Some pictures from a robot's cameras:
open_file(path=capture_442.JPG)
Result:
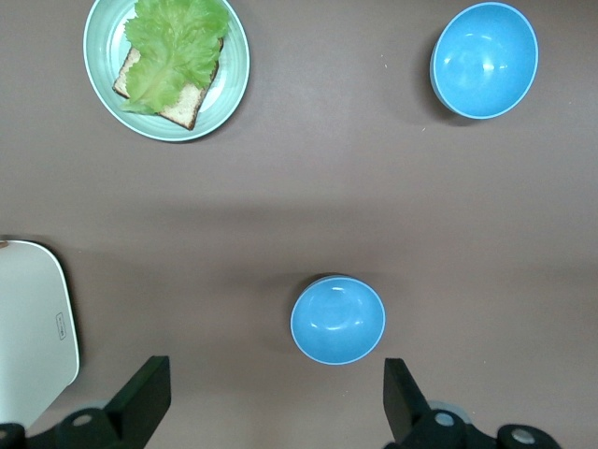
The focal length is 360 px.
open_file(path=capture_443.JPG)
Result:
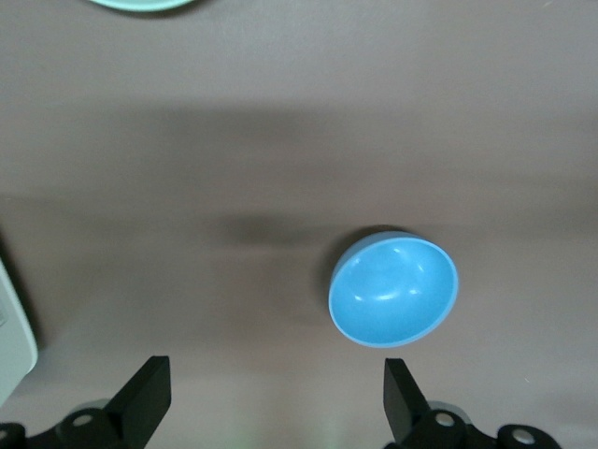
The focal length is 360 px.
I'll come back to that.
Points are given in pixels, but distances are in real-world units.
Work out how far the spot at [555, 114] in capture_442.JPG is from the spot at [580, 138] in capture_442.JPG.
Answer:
Somewhere around 2.2 in.
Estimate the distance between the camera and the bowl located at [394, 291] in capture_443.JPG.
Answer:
Looks like 16.4 in.
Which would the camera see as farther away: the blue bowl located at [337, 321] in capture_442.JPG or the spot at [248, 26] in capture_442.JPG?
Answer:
That would be the blue bowl located at [337, 321] in capture_442.JPG.
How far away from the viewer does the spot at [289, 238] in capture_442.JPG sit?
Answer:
I'd say 21.0 in.
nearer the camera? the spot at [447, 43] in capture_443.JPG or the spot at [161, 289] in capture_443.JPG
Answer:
The closer one is the spot at [447, 43] in capture_443.JPG.
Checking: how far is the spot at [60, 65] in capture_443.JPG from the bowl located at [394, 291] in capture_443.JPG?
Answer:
15.2 in or so.
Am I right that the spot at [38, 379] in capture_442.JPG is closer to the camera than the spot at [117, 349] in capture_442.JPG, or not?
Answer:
yes
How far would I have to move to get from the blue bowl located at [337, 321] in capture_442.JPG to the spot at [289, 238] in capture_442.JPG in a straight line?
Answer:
That's roughly 5.9 in.
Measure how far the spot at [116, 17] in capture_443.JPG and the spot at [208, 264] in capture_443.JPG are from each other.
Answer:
The distance is about 9.3 in.
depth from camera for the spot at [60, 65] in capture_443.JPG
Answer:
The depth is 11.7 in.
